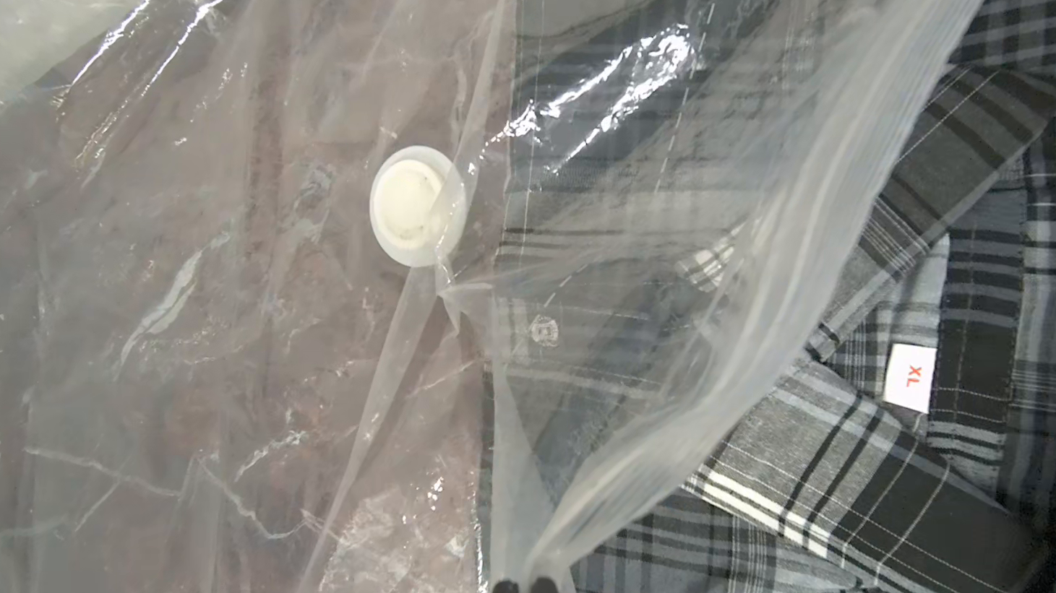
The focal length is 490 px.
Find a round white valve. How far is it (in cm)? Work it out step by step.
Position in the image: (415, 220)
Edge pixels: (392, 155), (437, 247)
Apparent size = sqrt((437 - 392)**2 + (247 - 155)**2) = 102 px
Real size ~ 5.2 cm
Distance from the camera = focal length * real size / apparent size = 490 * 5.2 / 102 = 25.0 cm
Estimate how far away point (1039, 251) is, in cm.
15.4
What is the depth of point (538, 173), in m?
0.205
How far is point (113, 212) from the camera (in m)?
0.314
